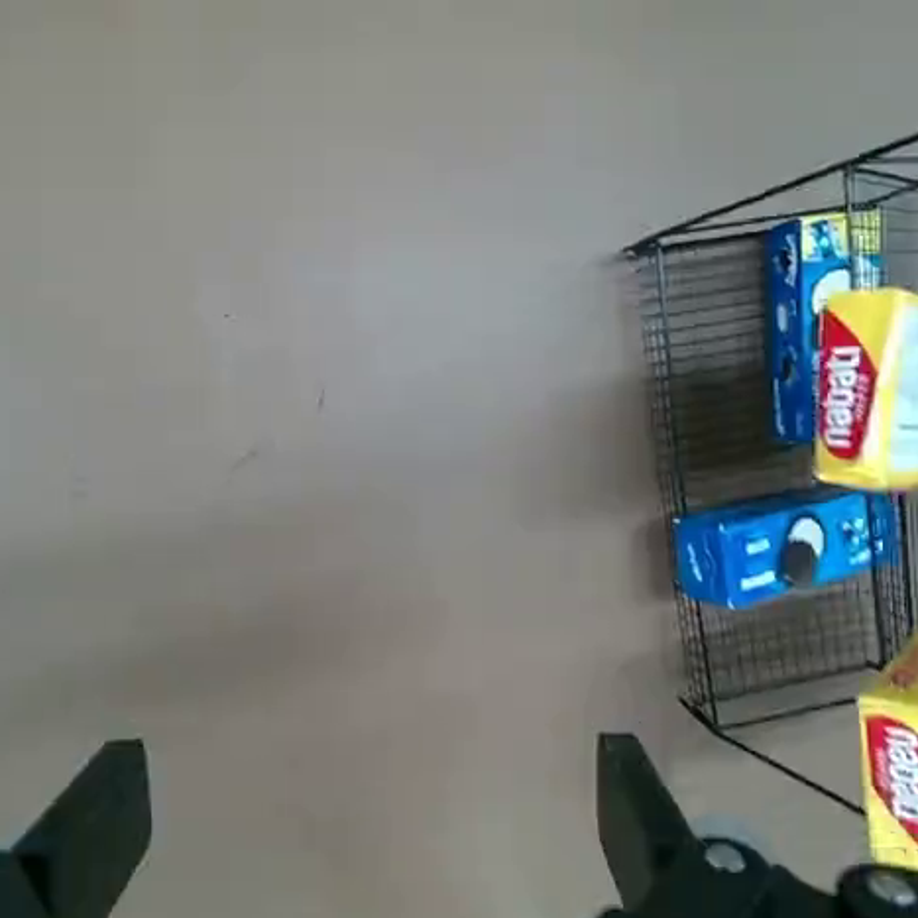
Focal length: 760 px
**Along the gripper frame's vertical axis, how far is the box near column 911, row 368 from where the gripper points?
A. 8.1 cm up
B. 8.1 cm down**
A

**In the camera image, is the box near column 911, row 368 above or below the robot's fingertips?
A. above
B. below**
A

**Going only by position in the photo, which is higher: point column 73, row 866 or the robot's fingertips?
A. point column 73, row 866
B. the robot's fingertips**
B

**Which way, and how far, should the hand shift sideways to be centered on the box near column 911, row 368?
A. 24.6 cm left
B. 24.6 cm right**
B

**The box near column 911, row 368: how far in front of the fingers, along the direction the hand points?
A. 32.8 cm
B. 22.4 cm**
B

